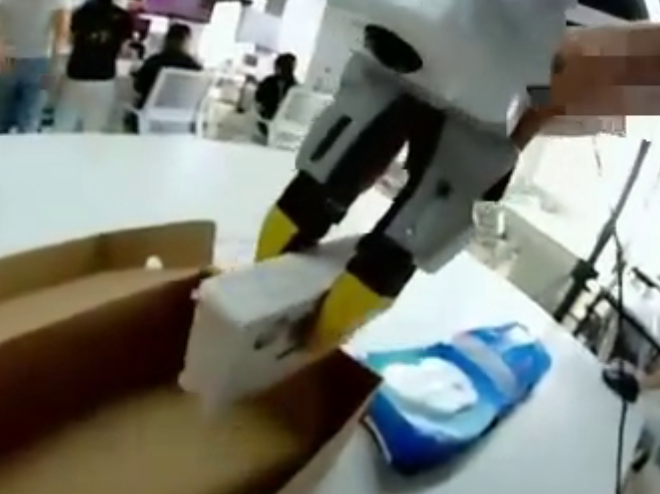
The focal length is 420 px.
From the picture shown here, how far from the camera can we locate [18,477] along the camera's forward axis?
0.565ft

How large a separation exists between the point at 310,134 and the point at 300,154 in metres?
0.011

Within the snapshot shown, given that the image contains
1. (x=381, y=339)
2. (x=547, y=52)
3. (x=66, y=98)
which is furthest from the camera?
(x=66, y=98)

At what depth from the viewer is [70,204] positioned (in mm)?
525

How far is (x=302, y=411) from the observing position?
0.282 metres

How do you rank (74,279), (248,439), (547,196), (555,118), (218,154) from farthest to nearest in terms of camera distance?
(547,196)
(218,154)
(74,279)
(248,439)
(555,118)

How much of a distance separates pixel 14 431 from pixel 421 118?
0.927 feet

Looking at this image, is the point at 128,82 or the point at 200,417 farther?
the point at 128,82

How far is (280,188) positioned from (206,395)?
28.90 inches

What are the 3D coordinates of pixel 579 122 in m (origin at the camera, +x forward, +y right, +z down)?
(0.168, 0.119, -0.063)

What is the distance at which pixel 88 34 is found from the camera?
2131 mm

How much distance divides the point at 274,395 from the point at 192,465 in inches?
3.14

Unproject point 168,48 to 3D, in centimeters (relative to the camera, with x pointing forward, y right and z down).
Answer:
(243.4, -97.2, -135.6)

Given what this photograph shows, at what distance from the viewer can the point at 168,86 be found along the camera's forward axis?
239.4 cm

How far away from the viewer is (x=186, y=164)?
2.785 feet

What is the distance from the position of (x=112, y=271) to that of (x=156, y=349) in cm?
12.0

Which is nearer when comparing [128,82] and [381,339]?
[381,339]

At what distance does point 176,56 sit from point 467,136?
279.3 centimetres

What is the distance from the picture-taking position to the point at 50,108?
224.3cm

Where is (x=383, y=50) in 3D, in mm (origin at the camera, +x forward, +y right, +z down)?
(138, 21, -69)

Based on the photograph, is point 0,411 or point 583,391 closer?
point 0,411

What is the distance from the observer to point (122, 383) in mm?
263

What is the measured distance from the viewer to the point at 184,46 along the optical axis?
99.14 inches
